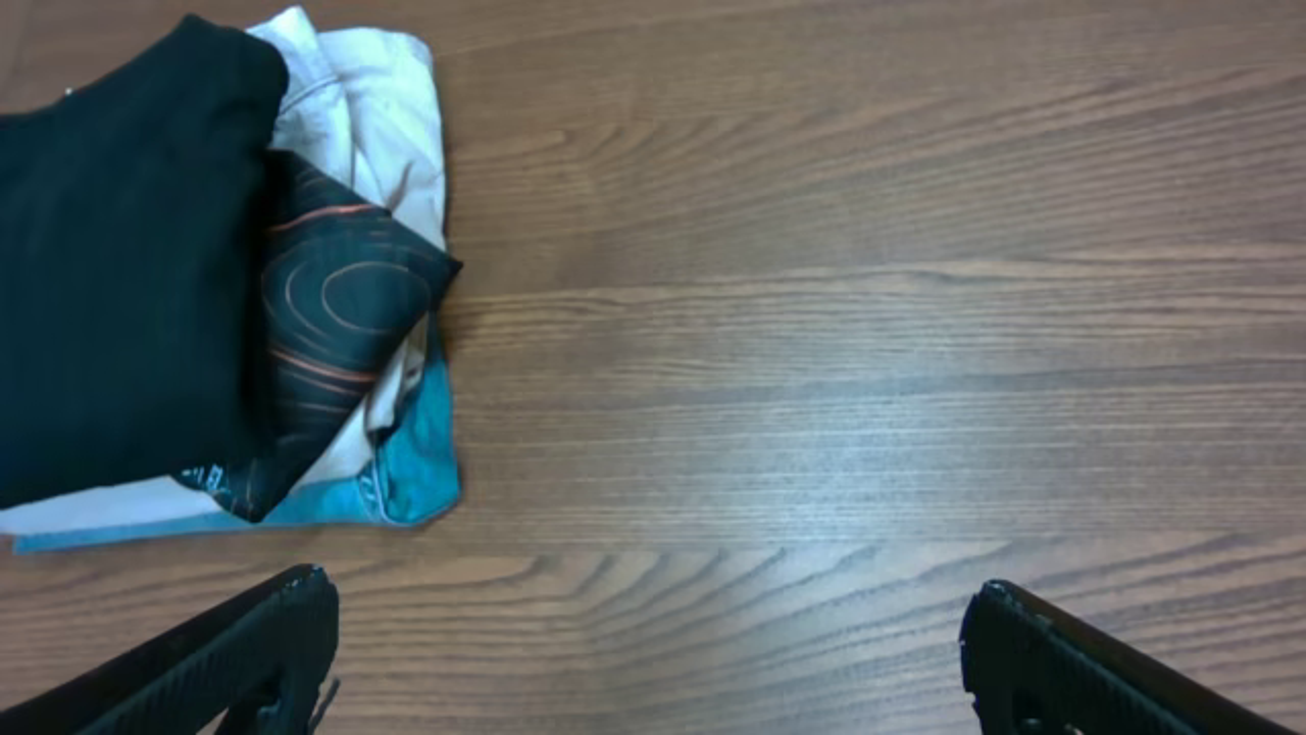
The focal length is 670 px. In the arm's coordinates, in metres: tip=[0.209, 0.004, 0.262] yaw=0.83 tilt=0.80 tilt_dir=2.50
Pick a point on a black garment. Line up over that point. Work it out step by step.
Black garment: at (129, 162)
Going straight down, the gripper lands at: (703, 603)
Error right in the image ≈ -0.230 m
Error up in the image ≈ 0.170 m
Image right, in the arm's axes = (cos(yaw), sin(yaw)) = (cos(0.83), sin(0.83)) = (0.675, 0.738)
Image up, in the arm's axes = (-sin(yaw), cos(yaw)) = (-0.738, 0.675)
Move = error right × image right + error up × image up = -0.230 × (0.675, 0.738) + 0.170 × (-0.738, 0.675) = (-0.281, -0.055) m
Target = tip + move = (0.209, 0.004) + (-0.281, -0.055) = (-0.072, -0.051) m
Length of the move = √((-0.281)² + (-0.055)²) = 0.286 m
Already lined up (within 0.02 m)? 0.286 ≥ 0.02, so no
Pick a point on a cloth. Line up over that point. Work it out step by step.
Cloth: at (360, 111)
Going straight down, the gripper lands at: (703, 603)
Error right in the image ≈ -0.204 m
Error up in the image ≈ 0.282 m
Image right, in the arm's axes = (cos(yaw), sin(yaw)) = (cos(0.83), sin(0.83)) = (0.675, 0.738)
Image up, in the arm's axes = (-sin(yaw), cos(yaw)) = (-0.738, 0.675)
Move = error right × image right + error up × image up = -0.204 × (0.675, 0.738) + 0.282 × (-0.738, 0.675) = (-0.346, 0.040) m
Target = tip + move = (0.209, 0.004) + (-0.346, 0.040) = (-0.137, 0.044) m
Length of the move = √((-0.346)² + 0.040²) = 0.348 m
Already lined up (within 0.02 m)? 0.348 ≥ 0.02, so no
